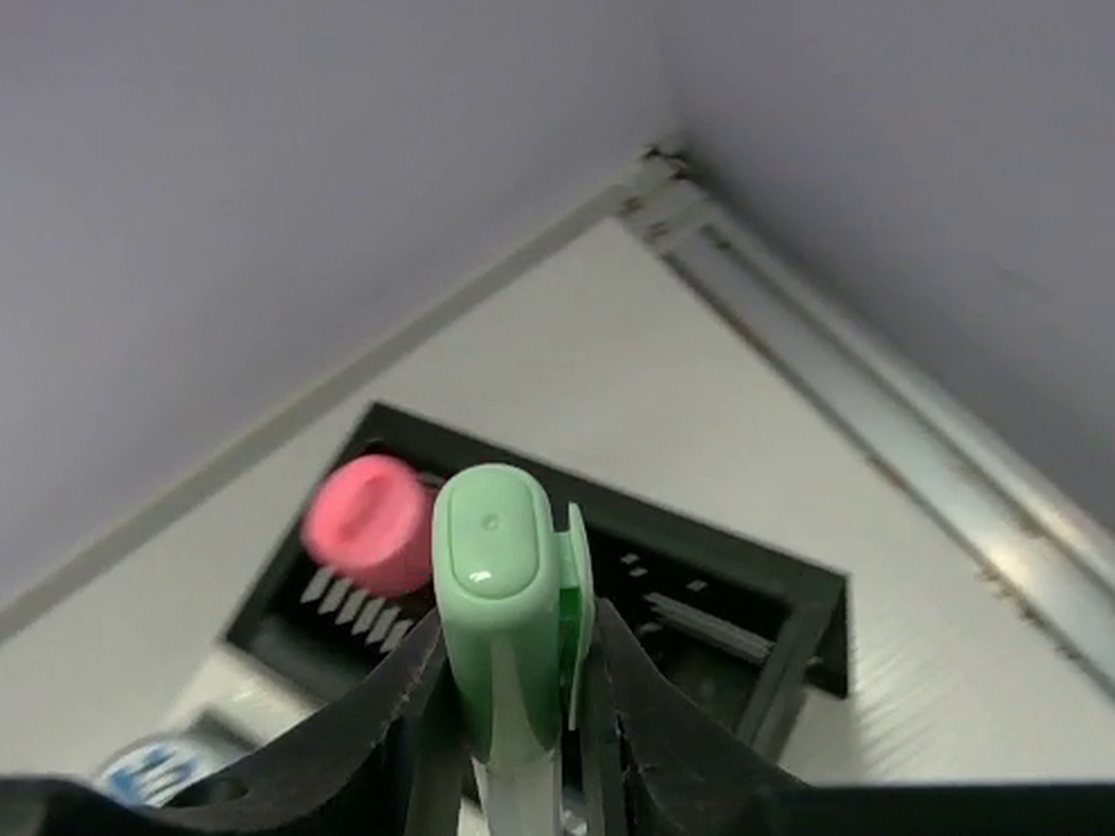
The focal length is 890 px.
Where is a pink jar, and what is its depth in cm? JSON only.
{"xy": [369, 520], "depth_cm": 29.1}
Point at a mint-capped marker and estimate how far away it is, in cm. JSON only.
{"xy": [506, 639], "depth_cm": 10.7}
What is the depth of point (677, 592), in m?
0.28
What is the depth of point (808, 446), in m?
0.43
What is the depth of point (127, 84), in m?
0.39
